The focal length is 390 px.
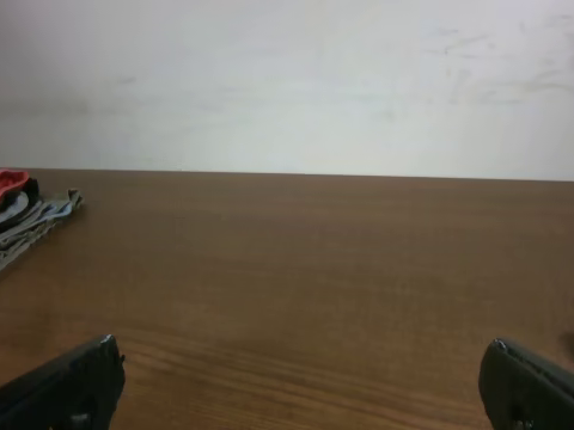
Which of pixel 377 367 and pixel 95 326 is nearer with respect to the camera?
pixel 377 367

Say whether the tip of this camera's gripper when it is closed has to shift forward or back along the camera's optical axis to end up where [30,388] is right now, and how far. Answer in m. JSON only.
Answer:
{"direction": "back", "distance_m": 0.028}

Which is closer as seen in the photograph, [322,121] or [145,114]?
[322,121]

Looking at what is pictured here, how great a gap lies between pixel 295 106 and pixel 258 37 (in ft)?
0.378

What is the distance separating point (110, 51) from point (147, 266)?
421mm

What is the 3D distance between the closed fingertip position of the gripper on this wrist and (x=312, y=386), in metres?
0.222

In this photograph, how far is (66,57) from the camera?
0.707 metres

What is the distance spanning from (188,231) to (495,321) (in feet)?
1.262

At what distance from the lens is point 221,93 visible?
2.114 ft

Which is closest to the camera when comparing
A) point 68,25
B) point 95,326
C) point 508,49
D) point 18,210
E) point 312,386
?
point 312,386

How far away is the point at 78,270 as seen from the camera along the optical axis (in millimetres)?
480

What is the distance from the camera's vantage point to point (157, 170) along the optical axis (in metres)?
0.766

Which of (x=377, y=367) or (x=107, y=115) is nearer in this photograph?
(x=377, y=367)

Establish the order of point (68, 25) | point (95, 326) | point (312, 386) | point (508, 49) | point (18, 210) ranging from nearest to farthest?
point (312, 386) → point (95, 326) → point (508, 49) → point (18, 210) → point (68, 25)

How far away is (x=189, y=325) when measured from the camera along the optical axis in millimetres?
371

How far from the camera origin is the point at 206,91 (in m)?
0.651

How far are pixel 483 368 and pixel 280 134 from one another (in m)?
0.582

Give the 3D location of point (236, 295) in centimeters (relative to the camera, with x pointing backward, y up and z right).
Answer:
(-40.1, -8.3, -5.2)

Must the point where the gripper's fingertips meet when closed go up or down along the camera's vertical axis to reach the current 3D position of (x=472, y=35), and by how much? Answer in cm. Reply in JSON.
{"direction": "up", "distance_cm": 26.9}

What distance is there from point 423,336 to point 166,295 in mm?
260

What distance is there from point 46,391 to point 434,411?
26.4 centimetres

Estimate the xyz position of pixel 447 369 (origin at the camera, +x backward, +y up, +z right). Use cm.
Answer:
(-29.1, -11.8, 12.3)

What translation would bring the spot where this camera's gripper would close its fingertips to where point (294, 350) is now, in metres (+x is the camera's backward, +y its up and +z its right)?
(-0.233, -0.080, 0.003)

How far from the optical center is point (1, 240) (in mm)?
516

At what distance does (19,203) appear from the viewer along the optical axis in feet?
1.837

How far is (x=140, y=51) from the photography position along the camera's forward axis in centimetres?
65.4

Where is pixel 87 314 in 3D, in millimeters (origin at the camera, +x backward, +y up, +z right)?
(-403, -102, -203)
